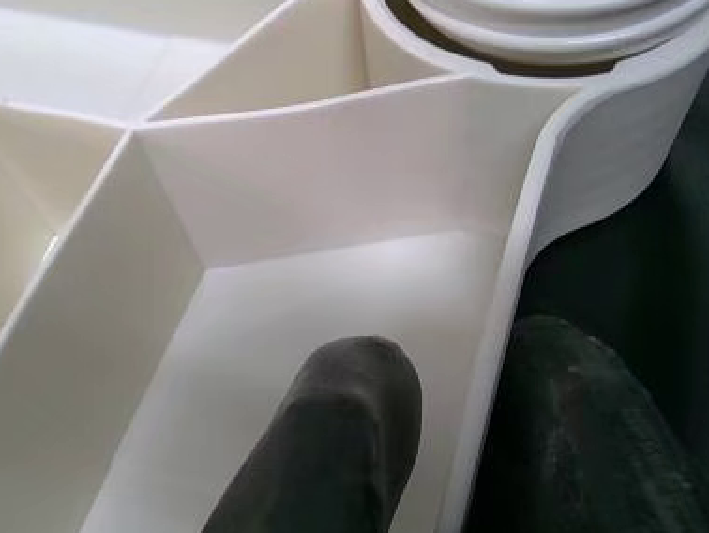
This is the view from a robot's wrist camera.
Input: Can you measure the surface at (490,45) to the surface at (36,438)? Reply in plain English.
Output: roughly 8.5 centimeters
Input: Which one is less deep in the scene, the surface at (36,438) or the surface at (325,241)? Reply in plain English.
Output: The surface at (36,438) is closer.
Input: For this photo, is the surface at (490,45) or the surface at (331,224) closer to the camera? Reply in plain English.
Output: The surface at (490,45) is closest.
Input: Of the surface at (681,487) and the surface at (44,57), which one is farther from the camera? Reply in plain English.
Output: Looks like the surface at (44,57).
Input: please estimate depth for the surface at (394,295)
Reply in plain English.
Output: Approximately 14.2 centimeters.
